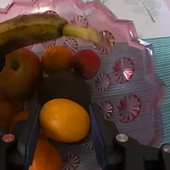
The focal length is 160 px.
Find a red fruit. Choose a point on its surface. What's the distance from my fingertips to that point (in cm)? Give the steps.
Where the fingertips would meet: at (65, 109), depth ≈ 12.9 cm
Red fruit: at (87, 62), depth ≈ 16.9 cm
Forward = object depth − fingertip depth = 16.9 − 12.9 = 4.0 cm
Right of the fingertips ≈ 2.4 cm
Down from the fingertips ≈ -4.0 cm
Total distance = √(forward² + right² + down²) = √(4.0² + 2.4² + (-4.0)²) = 6.1 cm
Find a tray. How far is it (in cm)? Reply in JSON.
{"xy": [137, 68], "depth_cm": 14.9}
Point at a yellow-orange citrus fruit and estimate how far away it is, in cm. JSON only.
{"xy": [65, 119], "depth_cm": 10.0}
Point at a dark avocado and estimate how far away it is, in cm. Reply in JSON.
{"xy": [64, 84], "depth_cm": 15.3}
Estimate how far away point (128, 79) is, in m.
0.154
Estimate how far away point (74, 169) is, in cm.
12.9
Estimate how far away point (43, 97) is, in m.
0.155
